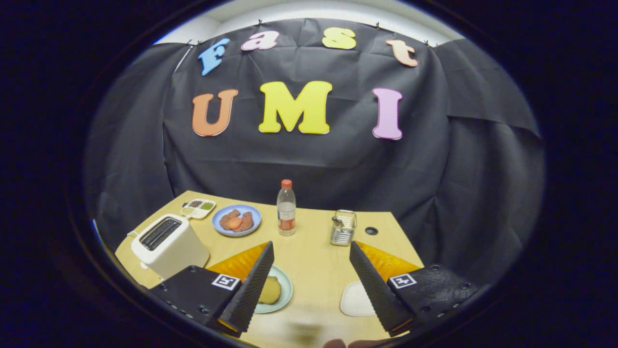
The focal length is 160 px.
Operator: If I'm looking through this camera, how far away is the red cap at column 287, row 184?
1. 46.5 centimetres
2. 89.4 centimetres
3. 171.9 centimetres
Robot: 1. 46.5 centimetres
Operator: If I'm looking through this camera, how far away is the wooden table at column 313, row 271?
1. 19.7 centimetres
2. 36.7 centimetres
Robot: 2. 36.7 centimetres
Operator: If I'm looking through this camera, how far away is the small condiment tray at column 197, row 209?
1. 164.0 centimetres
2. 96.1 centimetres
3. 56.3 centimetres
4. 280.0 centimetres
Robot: 3. 56.3 centimetres
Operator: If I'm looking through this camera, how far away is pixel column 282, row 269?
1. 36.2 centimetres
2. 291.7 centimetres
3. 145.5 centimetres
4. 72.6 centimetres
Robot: 1. 36.2 centimetres
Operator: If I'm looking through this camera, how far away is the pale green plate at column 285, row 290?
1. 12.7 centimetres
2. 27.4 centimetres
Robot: 2. 27.4 centimetres
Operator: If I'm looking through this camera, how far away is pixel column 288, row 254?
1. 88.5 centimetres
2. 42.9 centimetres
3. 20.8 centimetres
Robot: 2. 42.9 centimetres
